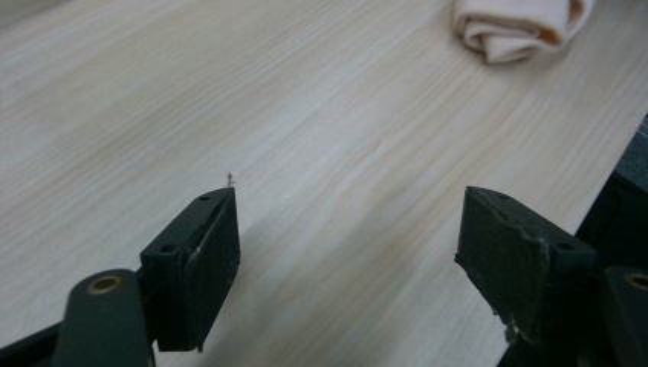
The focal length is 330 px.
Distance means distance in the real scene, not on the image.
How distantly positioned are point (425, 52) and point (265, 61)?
76 millimetres

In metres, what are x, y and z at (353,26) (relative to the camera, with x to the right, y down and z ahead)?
(0.014, -0.075, 0.158)

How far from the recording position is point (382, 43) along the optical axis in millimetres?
156

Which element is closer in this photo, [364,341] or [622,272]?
[622,272]

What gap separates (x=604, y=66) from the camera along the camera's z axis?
0.556 feet

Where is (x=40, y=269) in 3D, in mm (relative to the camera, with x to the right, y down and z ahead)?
(-88, 27, 103)

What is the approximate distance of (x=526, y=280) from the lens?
0.069 meters

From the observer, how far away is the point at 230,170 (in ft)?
0.403

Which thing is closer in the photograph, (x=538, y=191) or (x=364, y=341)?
(x=364, y=341)

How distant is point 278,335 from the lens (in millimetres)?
104

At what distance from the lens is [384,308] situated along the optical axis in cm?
11.1

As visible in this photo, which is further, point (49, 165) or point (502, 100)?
point (502, 100)

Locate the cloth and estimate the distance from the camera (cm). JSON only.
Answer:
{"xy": [518, 26], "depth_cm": 15.6}

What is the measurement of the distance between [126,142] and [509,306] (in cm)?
13.2

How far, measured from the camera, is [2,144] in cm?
11.6

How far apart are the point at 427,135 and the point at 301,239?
0.069 metres

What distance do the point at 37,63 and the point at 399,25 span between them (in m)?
0.156

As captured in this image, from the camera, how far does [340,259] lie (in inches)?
4.55
